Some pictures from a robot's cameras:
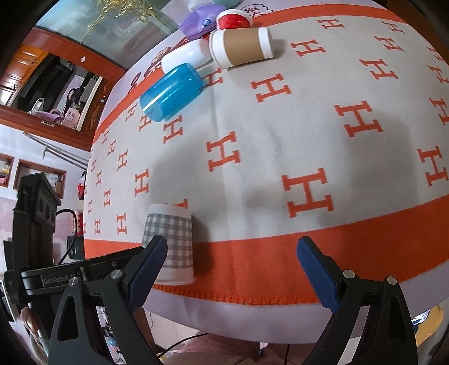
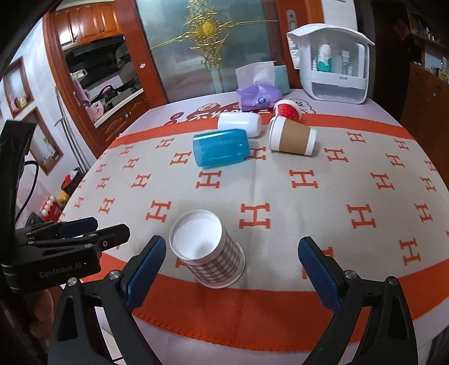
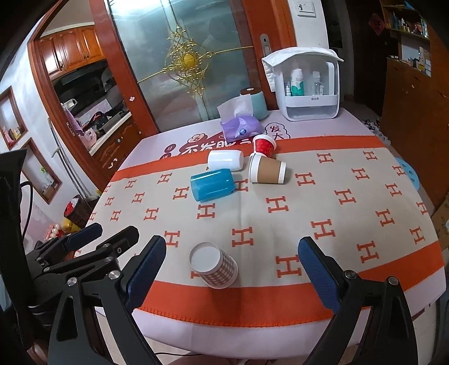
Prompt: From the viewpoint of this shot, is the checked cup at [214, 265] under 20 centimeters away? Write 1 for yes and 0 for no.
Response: 0

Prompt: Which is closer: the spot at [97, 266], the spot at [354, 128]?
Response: spot at [97, 266]

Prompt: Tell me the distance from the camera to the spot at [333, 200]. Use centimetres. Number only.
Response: 36.9

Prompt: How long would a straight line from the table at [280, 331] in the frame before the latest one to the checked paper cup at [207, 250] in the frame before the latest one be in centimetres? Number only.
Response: 13.6

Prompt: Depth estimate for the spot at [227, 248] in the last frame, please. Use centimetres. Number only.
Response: 35.5

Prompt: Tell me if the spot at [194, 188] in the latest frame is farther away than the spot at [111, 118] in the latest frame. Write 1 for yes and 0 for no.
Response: 0

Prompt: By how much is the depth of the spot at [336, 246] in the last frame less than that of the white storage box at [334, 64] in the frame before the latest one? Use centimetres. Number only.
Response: 11.4

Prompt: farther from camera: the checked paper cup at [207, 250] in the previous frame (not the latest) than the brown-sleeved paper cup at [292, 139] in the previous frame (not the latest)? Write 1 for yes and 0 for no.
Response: 0

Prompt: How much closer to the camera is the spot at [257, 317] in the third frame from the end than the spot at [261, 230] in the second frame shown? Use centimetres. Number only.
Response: 7.8

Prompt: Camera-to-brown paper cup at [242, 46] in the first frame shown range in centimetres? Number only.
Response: 18.2

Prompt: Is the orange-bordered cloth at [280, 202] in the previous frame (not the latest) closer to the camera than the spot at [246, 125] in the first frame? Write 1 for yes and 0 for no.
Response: 0

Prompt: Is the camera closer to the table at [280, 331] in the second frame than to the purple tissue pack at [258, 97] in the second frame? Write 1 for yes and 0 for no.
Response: 1

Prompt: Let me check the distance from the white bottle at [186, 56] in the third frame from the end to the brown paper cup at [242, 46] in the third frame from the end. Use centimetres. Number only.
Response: 12.7

